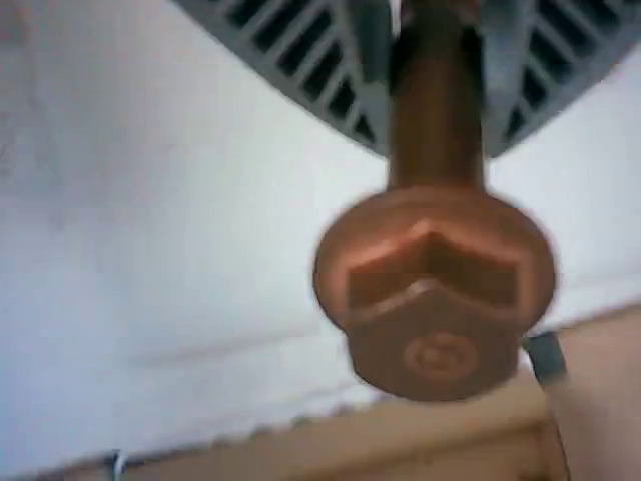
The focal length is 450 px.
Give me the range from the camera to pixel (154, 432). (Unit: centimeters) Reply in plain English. Close to 31.6 cm.
